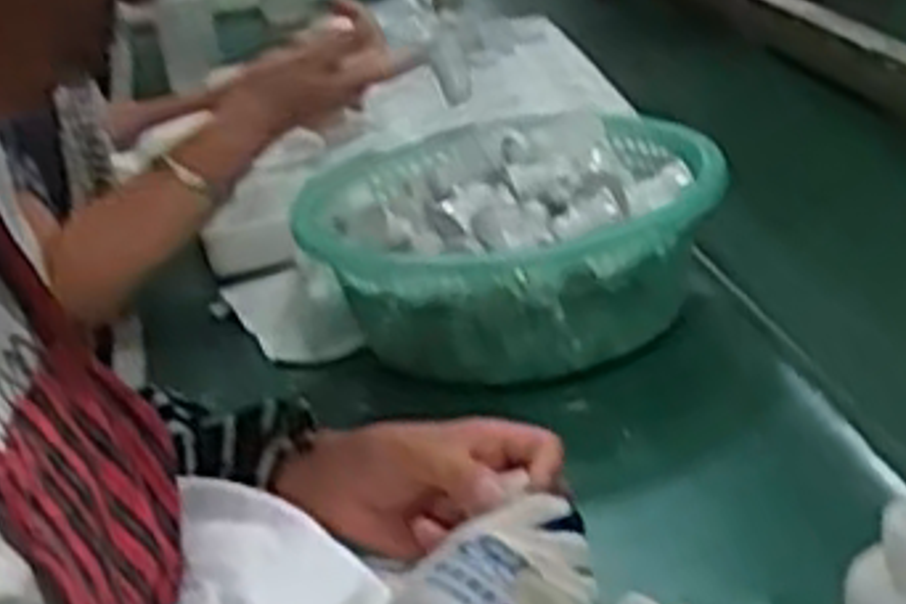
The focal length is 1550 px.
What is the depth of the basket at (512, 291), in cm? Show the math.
Opposite edges: (296, 245), (727, 166)
Actual size ≈ 28.9 cm
Size in the image = sqrt((727 - 296)^2 + (245 - 166)^2) = 438 px
Depth = focal length * actual size / size in the image = 1550 * 28.9 / 438 = 102.3 cm
